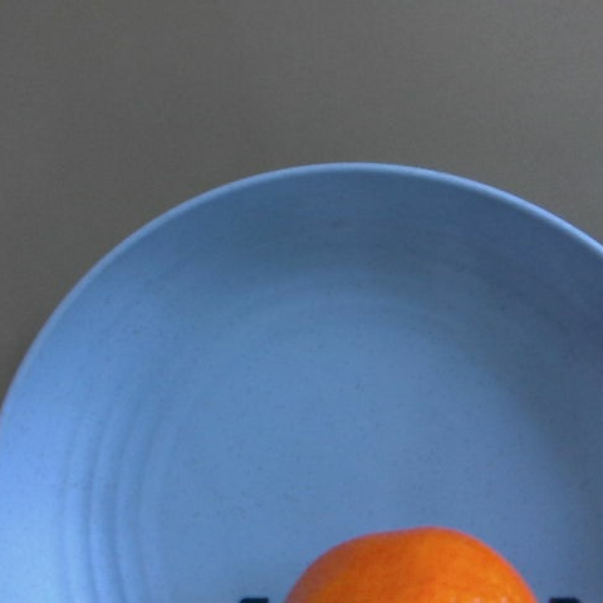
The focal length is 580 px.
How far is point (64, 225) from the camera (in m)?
0.21
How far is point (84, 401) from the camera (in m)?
0.18
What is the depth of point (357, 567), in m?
0.16
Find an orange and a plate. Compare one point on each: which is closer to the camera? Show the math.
Orange: pixel (412, 568), depth ≈ 15.4 cm
Plate: pixel (331, 377), depth ≈ 18.9 cm
Comparison: 15.4 < 18.9
Closer: orange
